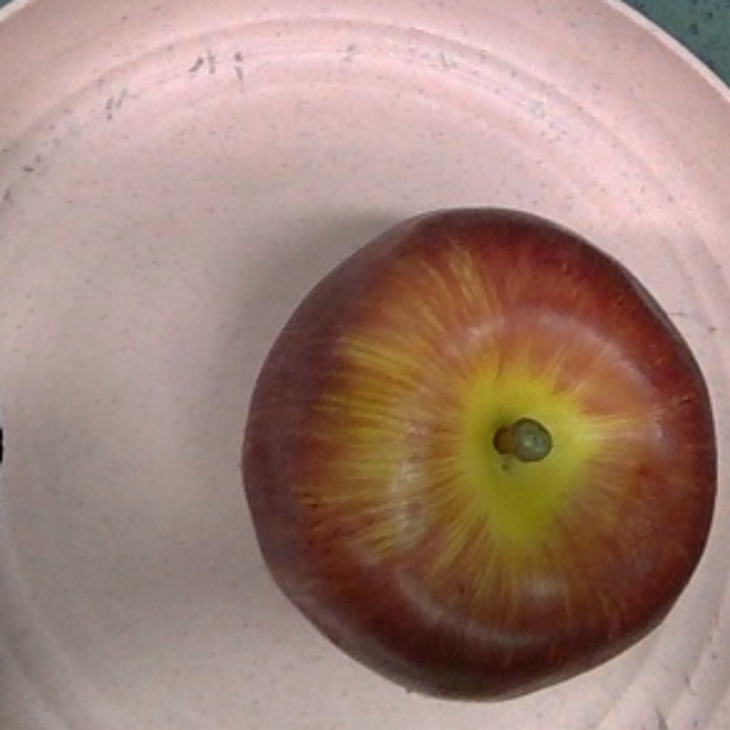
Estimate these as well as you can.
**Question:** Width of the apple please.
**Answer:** 7.4 centimeters

